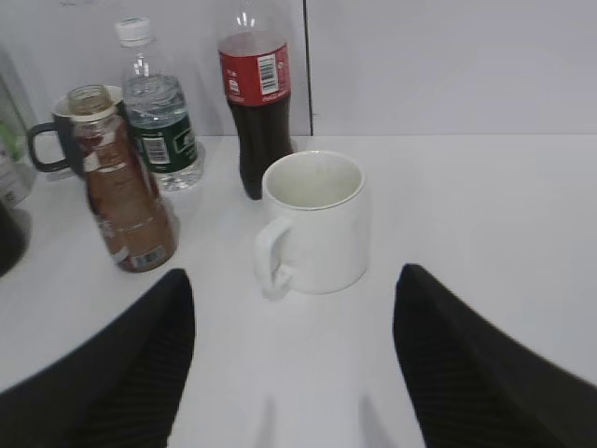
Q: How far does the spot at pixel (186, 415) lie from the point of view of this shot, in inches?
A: 10.6in
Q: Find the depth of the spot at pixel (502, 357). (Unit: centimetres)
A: 7.7cm
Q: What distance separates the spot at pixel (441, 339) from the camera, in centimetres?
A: 9.1cm
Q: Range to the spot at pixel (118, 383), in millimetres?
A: 74mm
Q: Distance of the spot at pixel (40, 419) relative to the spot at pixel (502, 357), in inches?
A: 2.8in
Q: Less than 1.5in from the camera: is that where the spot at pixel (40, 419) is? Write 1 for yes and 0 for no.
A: 0
